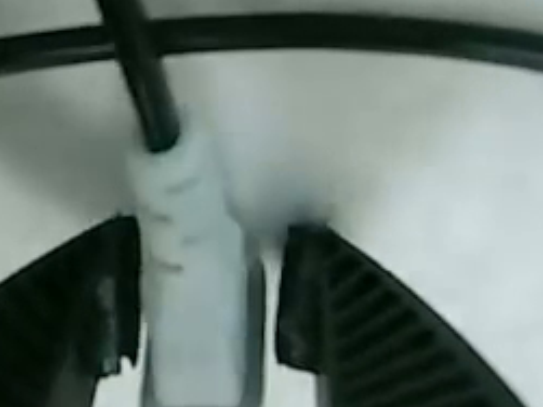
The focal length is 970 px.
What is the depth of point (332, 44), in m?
0.094
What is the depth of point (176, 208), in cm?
10.9
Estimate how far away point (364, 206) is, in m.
0.113
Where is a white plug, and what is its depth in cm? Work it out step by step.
Position in the image: (200, 271)
Opposite edges: (141, 295), (262, 288)
Apparent size = sqrt((262 - 141)**2 + (295 - 288)**2) = 121 px
True size ~ 1.5 cm
Depth = focal length * true size / apparent size = 970 * 1.5 / 121 = 12.0 cm
